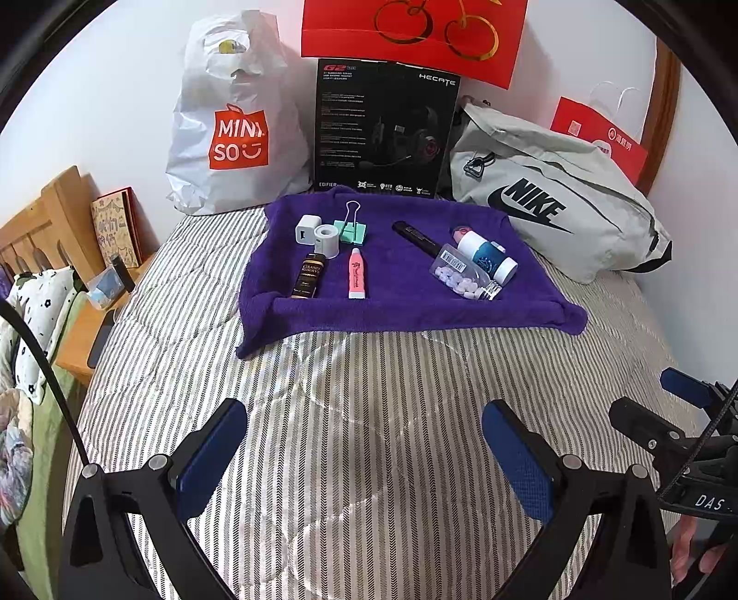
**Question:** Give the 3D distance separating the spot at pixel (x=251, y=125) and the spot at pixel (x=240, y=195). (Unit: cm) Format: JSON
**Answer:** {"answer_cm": 11.6}

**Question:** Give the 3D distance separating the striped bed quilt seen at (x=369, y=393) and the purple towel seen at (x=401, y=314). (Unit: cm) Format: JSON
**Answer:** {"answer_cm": 7.5}

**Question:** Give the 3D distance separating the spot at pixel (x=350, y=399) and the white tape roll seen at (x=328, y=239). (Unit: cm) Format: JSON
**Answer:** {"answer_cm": 17.7}

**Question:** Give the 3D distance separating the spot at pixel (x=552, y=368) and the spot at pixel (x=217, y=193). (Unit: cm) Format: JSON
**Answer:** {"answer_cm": 49.7}

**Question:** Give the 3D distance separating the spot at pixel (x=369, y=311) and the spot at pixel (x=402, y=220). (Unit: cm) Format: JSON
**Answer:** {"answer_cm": 20.1}

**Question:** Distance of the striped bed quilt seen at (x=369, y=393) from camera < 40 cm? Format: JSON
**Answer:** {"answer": true}

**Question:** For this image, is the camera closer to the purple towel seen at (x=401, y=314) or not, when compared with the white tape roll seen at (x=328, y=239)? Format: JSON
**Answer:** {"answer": true}

